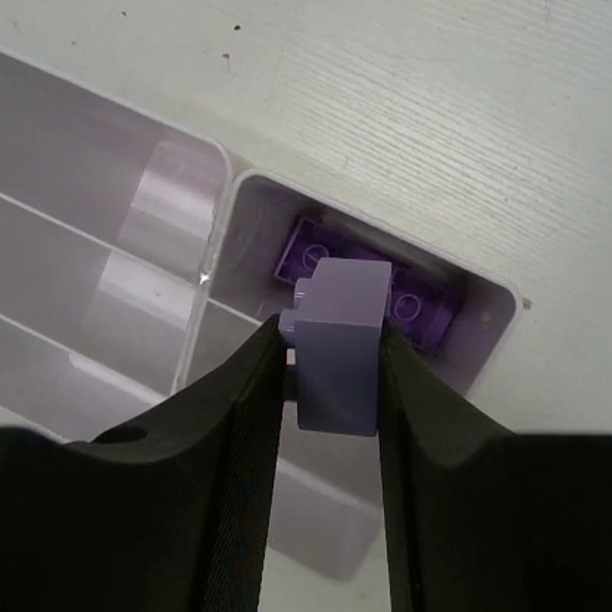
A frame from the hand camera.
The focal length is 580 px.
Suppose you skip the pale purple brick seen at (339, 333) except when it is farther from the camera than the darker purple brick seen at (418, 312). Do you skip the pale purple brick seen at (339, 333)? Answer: Yes.
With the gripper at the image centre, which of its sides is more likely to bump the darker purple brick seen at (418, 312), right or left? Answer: Right.
